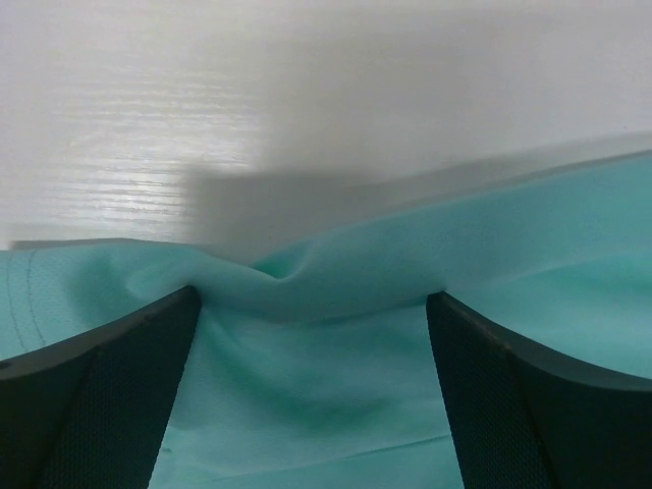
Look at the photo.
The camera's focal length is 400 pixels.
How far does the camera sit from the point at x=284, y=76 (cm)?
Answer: Approximately 13.7 cm.
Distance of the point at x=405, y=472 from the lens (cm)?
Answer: Approximately 16.8 cm.
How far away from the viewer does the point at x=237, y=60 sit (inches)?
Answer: Approximately 5.3 in.
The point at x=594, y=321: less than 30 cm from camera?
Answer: Yes.
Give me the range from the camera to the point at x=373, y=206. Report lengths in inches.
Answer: Approximately 5.9 in.
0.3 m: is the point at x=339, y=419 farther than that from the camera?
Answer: No.
